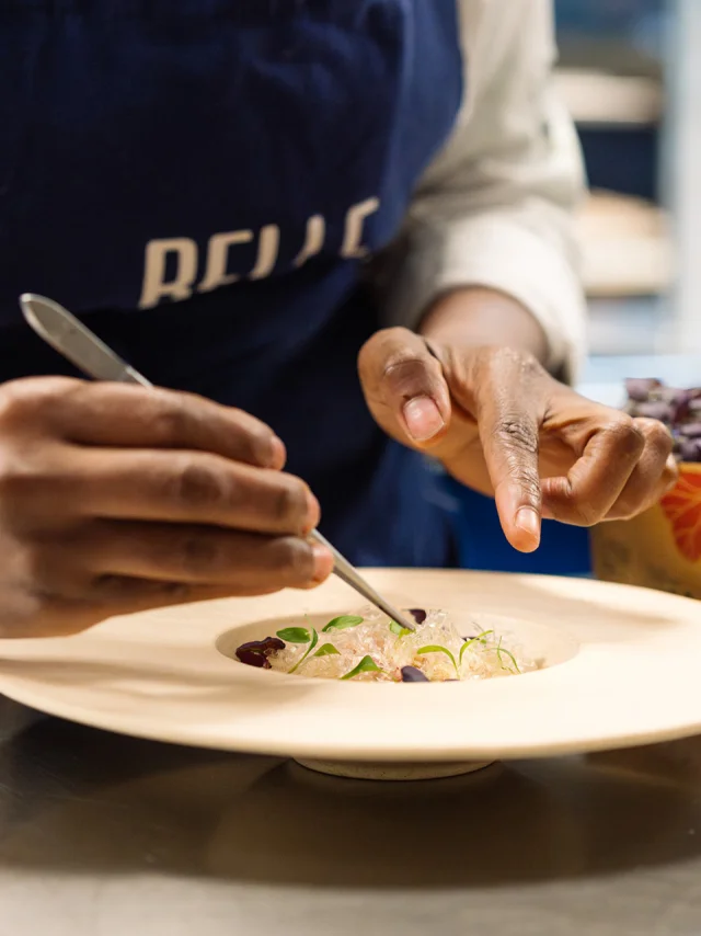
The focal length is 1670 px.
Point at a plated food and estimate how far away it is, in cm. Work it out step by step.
Pixel: (387, 650)
Edge pixels: (238, 648), (538, 663)
Span in the image = sqrt((538 - 238)^2 + (663 - 648)^2) = 300 px
Actual span ≈ 10.8 cm
Distance from the camera = focal length * actual span / span in the image = 1670 * 10.8 / 300 = 60.1 cm
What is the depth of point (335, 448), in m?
0.899
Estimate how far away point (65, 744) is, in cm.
57.7
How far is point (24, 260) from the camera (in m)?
0.719
